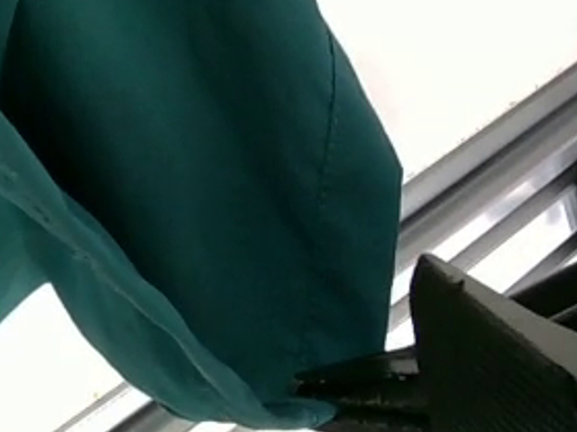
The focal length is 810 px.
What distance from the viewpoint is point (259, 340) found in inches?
6.37

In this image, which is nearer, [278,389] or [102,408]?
[278,389]

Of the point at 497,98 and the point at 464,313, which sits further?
the point at 497,98

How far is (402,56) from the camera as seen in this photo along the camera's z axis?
1.003ft

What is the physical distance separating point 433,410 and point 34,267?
12.9 cm

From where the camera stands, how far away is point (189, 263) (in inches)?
6.54

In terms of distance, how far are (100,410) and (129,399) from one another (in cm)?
1.1

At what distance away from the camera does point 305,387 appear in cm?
15.7

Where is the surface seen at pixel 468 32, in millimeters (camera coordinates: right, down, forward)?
(69, -72, 323)

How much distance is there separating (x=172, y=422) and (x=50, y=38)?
15.1 centimetres

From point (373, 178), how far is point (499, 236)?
0.201 meters

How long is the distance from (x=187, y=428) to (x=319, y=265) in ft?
0.460

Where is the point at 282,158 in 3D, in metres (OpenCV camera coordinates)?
(-0.002, -0.012, 0.167)

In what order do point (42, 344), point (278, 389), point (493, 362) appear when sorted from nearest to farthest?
1. point (493, 362)
2. point (278, 389)
3. point (42, 344)

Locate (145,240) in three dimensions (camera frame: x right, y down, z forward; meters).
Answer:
(-0.030, 0.005, 0.168)

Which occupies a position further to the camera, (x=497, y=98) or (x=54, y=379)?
(x=497, y=98)

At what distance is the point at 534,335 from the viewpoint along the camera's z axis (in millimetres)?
108

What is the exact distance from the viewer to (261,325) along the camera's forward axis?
16.2cm

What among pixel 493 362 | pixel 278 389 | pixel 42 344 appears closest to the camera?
pixel 493 362

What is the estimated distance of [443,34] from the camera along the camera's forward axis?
0.316m

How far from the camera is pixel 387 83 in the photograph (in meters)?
0.304

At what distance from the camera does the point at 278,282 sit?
16.4cm

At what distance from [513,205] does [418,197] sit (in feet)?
0.159
